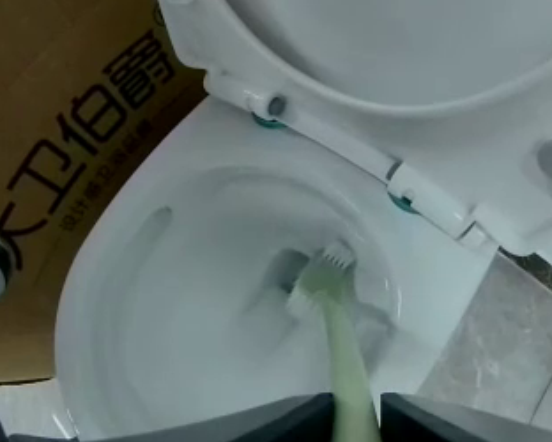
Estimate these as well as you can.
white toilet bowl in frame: yes
